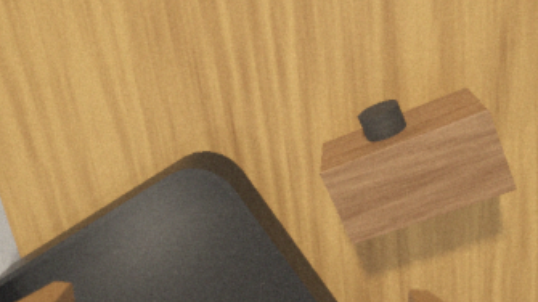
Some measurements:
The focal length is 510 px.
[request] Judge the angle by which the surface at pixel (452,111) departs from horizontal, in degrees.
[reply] 90°
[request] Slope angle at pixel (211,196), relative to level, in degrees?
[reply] 0°
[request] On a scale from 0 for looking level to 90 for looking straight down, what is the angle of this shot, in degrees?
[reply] 68°
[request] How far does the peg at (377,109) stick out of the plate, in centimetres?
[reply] 1.0 centimetres
